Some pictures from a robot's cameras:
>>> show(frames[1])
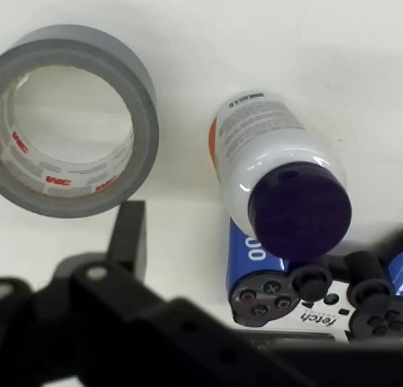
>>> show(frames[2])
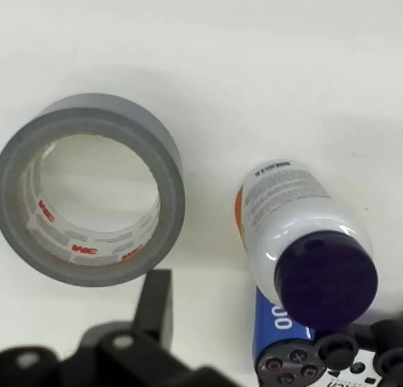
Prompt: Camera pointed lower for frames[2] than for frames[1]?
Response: no

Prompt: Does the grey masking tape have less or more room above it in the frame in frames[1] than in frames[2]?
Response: less

